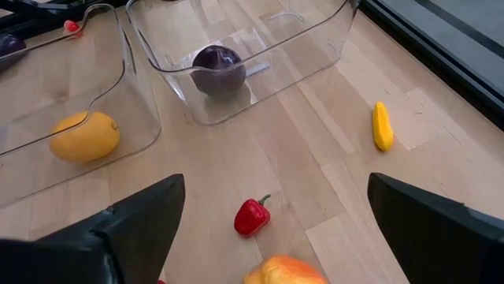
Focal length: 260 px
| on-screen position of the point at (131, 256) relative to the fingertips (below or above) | below |
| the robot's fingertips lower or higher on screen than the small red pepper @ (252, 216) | higher |
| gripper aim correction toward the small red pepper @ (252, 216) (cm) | 0.9 to the left; 9.5 down |
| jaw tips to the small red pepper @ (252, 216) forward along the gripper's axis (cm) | 10.7 |
